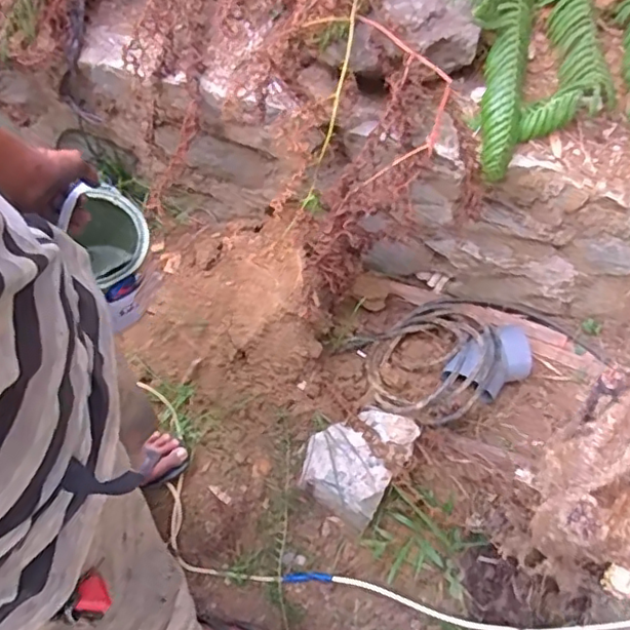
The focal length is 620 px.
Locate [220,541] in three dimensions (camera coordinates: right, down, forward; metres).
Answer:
(-0.191, 0.454, 1.242)

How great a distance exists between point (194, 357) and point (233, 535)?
0.378 meters

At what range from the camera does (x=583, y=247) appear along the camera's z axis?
1.178 metres

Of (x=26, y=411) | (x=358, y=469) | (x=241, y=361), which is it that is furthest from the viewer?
(x=241, y=361)

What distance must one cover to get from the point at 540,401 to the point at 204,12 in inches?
41.27

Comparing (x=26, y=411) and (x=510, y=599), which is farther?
(x=510, y=599)

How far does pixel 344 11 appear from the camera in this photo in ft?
3.150

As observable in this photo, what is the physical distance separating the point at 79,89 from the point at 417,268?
806mm

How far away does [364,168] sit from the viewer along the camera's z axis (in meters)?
1.003

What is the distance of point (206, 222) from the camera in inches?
58.13

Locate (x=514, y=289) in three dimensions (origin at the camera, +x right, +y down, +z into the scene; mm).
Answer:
(439, -55, 1360)

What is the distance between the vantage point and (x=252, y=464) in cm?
128.8

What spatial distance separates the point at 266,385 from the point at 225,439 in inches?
5.65

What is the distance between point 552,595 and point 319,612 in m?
0.472

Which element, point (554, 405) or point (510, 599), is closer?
point (510, 599)

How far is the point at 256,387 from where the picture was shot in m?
1.310

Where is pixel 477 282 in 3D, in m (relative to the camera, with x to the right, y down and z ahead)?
(0.365, -0.073, 1.389)

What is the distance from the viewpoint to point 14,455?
0.376m

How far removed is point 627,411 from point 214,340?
94.1 cm

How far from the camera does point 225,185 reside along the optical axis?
1376 millimetres

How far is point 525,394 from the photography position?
134.9 centimetres

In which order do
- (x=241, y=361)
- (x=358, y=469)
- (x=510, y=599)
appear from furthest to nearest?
(x=241, y=361) → (x=358, y=469) → (x=510, y=599)

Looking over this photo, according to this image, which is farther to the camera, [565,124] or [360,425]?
[360,425]
